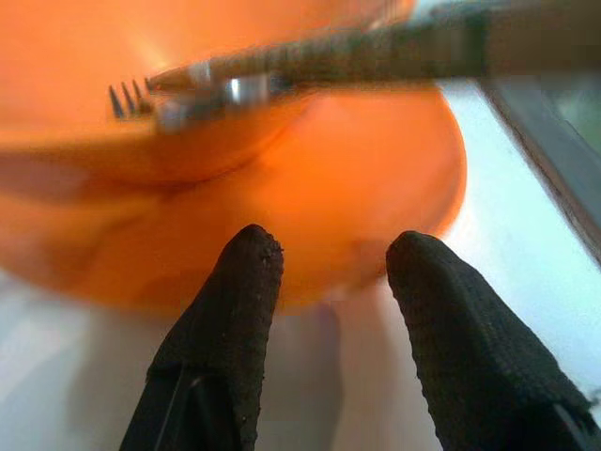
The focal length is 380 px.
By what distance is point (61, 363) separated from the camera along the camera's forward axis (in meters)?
0.114

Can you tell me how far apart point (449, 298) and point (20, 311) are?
13.4 centimetres

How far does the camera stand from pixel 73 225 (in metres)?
0.118

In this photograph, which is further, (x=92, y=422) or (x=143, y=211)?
(x=143, y=211)

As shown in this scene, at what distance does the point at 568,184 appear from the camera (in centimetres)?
16.0

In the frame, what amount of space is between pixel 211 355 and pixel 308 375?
0.185 feet

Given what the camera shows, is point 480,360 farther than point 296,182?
No

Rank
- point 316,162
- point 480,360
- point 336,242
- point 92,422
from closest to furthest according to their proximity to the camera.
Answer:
1. point 480,360
2. point 92,422
3. point 336,242
4. point 316,162

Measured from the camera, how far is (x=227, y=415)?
0.061m

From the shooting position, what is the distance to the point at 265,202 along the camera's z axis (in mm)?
144

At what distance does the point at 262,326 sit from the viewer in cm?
7.9

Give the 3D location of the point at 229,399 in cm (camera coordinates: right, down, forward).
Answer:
(-1.2, 2.7, 6.1)

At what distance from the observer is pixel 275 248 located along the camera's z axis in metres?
0.098

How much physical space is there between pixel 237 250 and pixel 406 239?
0.042 meters

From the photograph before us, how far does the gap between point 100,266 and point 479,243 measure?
0.127 metres

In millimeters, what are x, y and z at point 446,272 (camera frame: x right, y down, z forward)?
(28, 8, 76)

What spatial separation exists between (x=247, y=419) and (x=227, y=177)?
98 millimetres

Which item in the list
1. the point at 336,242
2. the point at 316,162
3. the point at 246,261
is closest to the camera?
the point at 246,261

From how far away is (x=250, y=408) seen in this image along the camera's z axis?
0.068m

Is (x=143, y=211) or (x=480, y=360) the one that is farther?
(x=143, y=211)

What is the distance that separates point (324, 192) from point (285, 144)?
0.031 metres

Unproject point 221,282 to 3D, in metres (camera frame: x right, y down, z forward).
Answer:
(-0.017, 0.010, 0.075)

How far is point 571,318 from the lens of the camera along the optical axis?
0.121m
